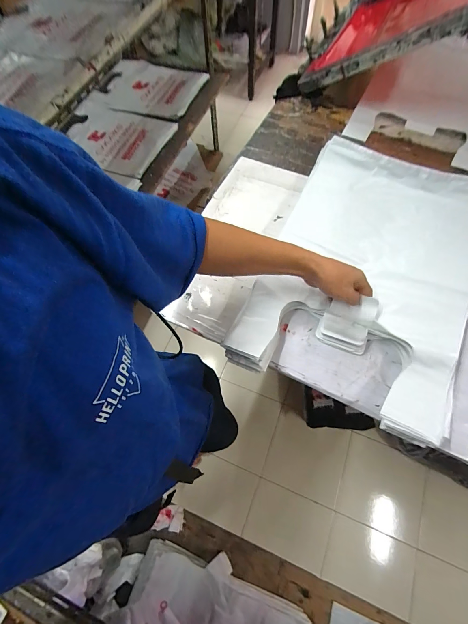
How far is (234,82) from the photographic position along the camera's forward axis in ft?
6.957

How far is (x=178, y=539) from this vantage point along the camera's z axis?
1.075 m

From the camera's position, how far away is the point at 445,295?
0.493 metres

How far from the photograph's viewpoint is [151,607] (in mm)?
928

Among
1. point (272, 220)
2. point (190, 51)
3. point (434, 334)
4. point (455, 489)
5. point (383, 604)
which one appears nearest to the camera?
point (434, 334)

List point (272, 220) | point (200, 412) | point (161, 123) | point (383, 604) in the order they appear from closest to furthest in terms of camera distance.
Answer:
point (200, 412)
point (272, 220)
point (383, 604)
point (161, 123)

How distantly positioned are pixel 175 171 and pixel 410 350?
1.773 meters

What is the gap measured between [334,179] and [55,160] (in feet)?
1.944

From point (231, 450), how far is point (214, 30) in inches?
98.85

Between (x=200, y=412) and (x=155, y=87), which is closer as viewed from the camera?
(x=200, y=412)

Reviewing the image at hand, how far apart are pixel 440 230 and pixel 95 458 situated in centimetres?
66.6

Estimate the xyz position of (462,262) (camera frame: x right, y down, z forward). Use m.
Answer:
(0.416, -0.091, 0.516)

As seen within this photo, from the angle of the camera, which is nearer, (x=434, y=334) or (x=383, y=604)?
(x=434, y=334)

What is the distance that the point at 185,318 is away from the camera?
1.809ft

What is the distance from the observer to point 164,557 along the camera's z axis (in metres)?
0.960

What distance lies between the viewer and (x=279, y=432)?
1.216 meters

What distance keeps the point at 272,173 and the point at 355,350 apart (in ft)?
1.555

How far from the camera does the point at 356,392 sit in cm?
47.8

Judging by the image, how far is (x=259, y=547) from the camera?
1063mm

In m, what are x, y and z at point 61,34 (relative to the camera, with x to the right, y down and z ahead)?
(-0.564, -0.907, 0.925)

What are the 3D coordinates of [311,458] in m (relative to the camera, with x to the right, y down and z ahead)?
(0.323, 0.609, 1.177)

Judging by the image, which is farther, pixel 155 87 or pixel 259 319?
pixel 155 87

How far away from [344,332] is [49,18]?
1429 millimetres
